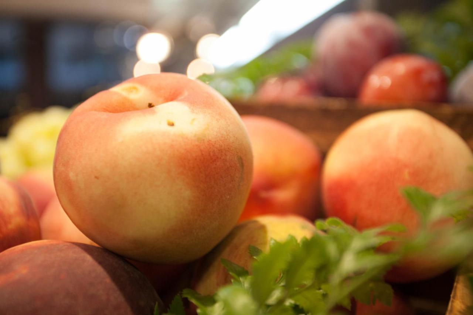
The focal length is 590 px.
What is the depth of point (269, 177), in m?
0.344
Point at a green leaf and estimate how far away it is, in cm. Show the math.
Pixel: (270, 269)
Edges: (254, 299), (288, 238)
Size in pixels = √((288 − 254)² + (299 − 238)²) = 70 px
Physical size ≈ 2.2 cm
Distance from the camera = focal length × physical size ÷ size in pixels = 590 × 2.2 ÷ 70 = 18.5 cm
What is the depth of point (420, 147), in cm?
29.3
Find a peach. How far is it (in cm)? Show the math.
Pixel: (154, 168)
Edges: (53, 170), (252, 165)
Size in pixels = √((252 − 53)² + (170 − 165)²) = 199 px
Physical size ≈ 8.1 cm
Distance from the camera = focal length × physical size ÷ size in pixels = 590 × 8.1 ÷ 199 = 24.0 cm
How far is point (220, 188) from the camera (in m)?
0.244
